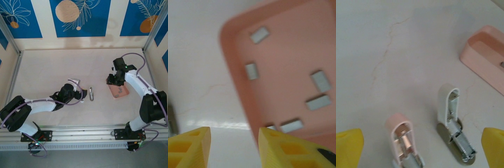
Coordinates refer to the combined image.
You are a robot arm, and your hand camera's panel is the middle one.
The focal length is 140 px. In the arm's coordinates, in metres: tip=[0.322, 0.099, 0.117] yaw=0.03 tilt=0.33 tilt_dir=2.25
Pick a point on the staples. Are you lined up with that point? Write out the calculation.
Staples: pixel (321, 81)
Where the gripper would land: (245, 102)
Gap right in the picture ≈ 0.089 m
Gap up in the picture ≈ 0.022 m
Picture right, in the arm's axes = (cos(yaw), sin(yaw)) = (cos(0.03), sin(0.03)) = (1.000, 0.030)
Picture up, in the arm's axes = (-sin(yaw), cos(yaw)) = (-0.030, 1.000)
Move = gap right * picture right + gap up * picture up = 0.089 * (1.000, 0.030) + 0.022 * (-0.030, 1.000) = (0.088, 0.025) m
Target = tip + move = (0.322, 0.099) + (0.088, 0.025) = (0.410, 0.124) m
Length of the move = sqrt(0.088^2 + 0.025^2) = 0.091 m
Lined up (within 0.02 m)? 0.091 >= 0.02, so no
